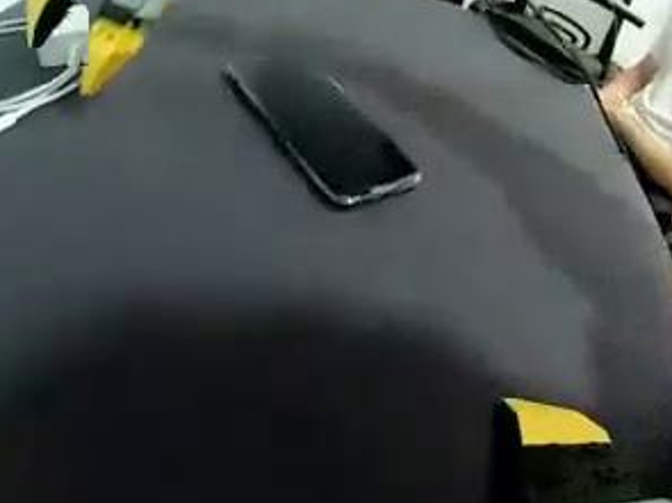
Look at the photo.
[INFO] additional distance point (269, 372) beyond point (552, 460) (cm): 12.1
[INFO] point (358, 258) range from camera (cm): 26.9
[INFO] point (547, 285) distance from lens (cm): 29.5
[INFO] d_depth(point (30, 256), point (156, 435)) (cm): 3.2
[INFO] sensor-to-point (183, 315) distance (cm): 21.6
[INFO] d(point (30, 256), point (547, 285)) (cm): 30.5
